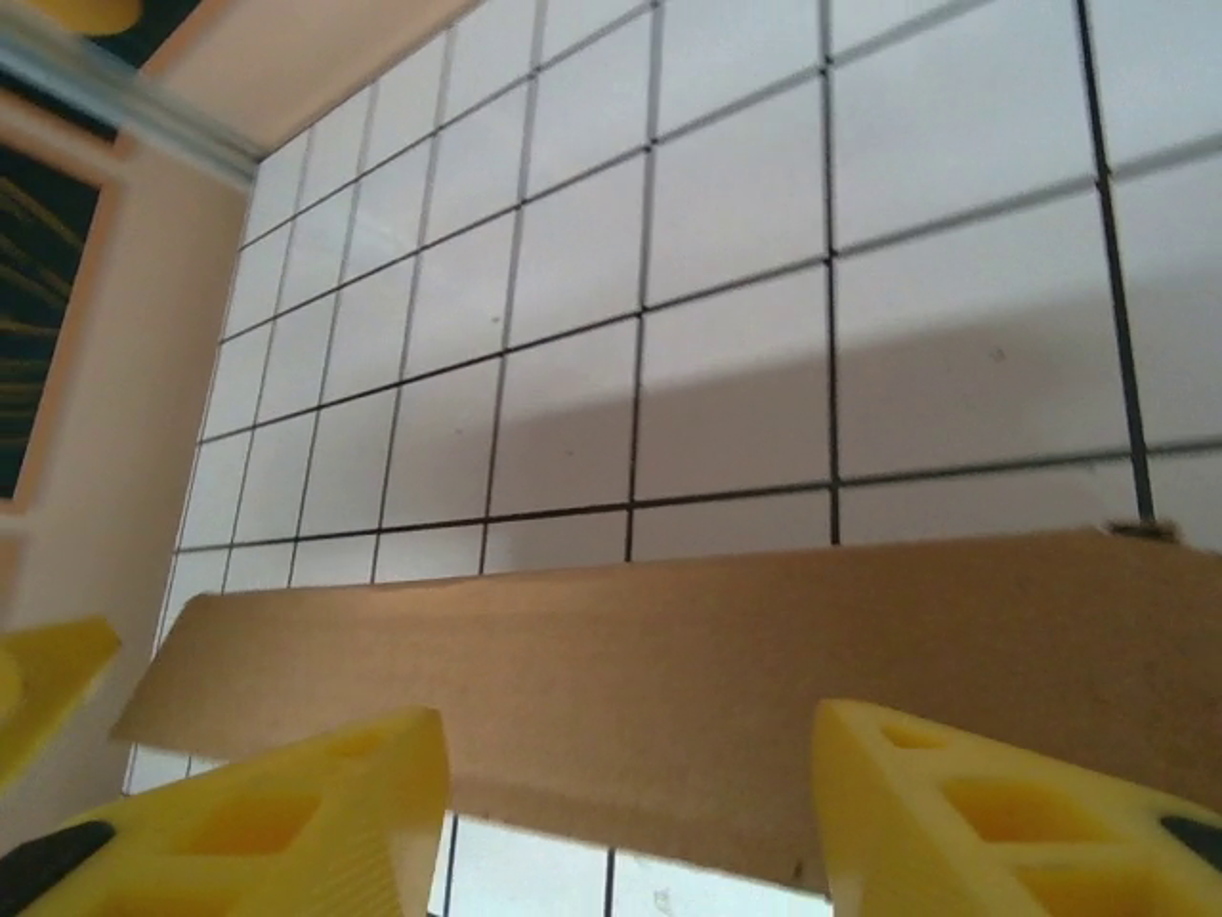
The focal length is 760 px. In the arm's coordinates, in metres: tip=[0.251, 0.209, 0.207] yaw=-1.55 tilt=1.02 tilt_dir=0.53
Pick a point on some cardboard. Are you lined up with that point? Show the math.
Cardboard: at (625, 705)
Spot straight below the gripper: (1016, 748)
Offset right in the image ~ -0.049 m
Offset up in the image ~ 0.010 m
Image right, in the arm's axes = (cos(yaw), sin(yaw)) = (cos(-1.55), sin(-1.55)) = (0.021, -1.000)
Image up, in the arm's axes = (-sin(yaw), cos(yaw)) = (1.000, 0.021)
Move = offset right * image right + offset up * image up = -0.049 * (0.021, -1.000) + 0.010 * (1.000, 0.021) = (0.009, 0.049) m
Target = tip + move = (0.251, 0.209) + (0.009, 0.049) = (0.260, 0.258) m
Distance to move = sqrt(0.009**2 + 0.049**2) = 0.050 m
Lined up (within 0.02 m)? 0.050 >= 0.02, so no
